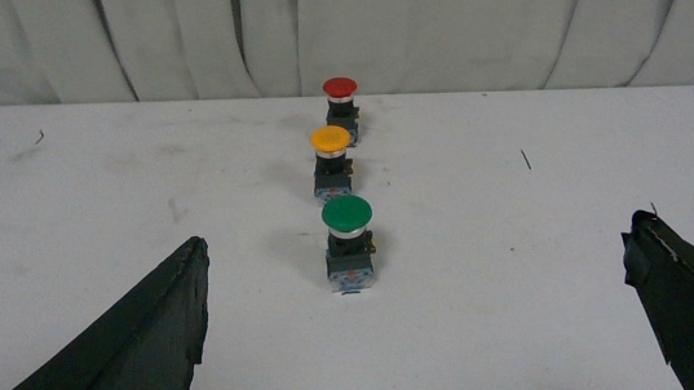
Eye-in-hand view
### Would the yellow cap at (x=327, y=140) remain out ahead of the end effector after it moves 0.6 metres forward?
no

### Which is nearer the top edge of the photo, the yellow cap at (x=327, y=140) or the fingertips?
the yellow cap at (x=327, y=140)

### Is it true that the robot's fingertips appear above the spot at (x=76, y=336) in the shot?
yes

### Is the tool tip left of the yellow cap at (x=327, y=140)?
no

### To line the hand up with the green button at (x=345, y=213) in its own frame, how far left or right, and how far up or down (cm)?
1.7 centimetres left, 18.6 centimetres down

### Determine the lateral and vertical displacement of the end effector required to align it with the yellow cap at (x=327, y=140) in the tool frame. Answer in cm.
3.6 centimetres left, 18.5 centimetres down

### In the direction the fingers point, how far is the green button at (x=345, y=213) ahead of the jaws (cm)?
23.0 centimetres

